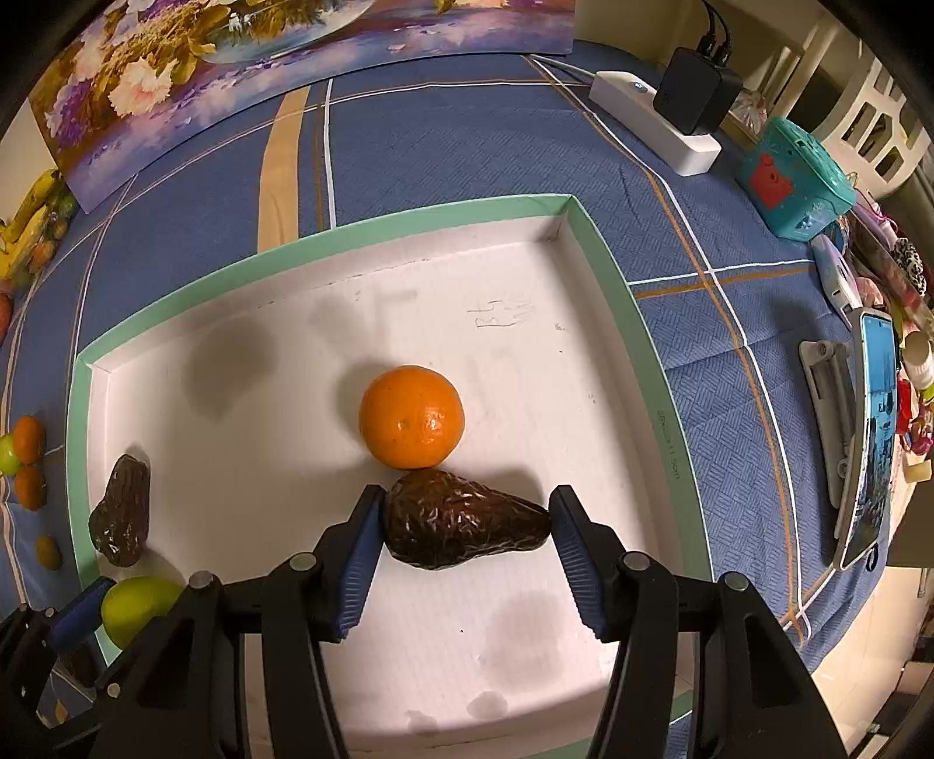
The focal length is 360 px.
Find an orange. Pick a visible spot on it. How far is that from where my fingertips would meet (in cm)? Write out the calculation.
Where the fingertips would meet: at (468, 499), depth ~ 12.9 cm
Orange: at (411, 418), depth ~ 10.9 cm
Forward = object depth - fingertip depth = 10.9 - 12.9 = -2.0 cm
Right of the fingertips ~ -1.7 cm
Down from the fingertips ~ -3.1 cm
Total distance = sqrt(forward**2 + right**2 + down**2) = sqrt((-2.0)**2 + (-1.7)**2 + (-3.1)**2) = 4.1 cm
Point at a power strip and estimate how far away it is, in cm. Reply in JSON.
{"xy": [653, 119], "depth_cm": 17.3}
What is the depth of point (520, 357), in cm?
14.5
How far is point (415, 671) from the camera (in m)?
0.11
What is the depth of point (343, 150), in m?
0.17
